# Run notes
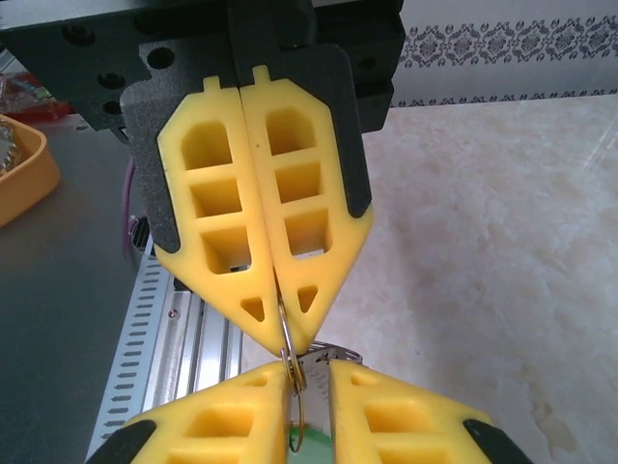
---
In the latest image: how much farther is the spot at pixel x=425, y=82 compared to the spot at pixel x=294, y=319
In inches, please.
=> 24.0
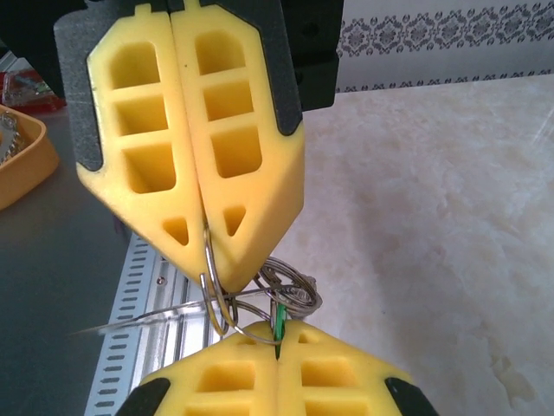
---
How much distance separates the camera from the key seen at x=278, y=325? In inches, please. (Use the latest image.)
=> 3.3
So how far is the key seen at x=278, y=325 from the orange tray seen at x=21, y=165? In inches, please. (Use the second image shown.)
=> 21.5
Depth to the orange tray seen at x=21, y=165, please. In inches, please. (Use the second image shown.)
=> 18.9
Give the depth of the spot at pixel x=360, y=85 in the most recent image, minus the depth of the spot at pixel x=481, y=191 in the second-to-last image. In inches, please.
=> 7.7
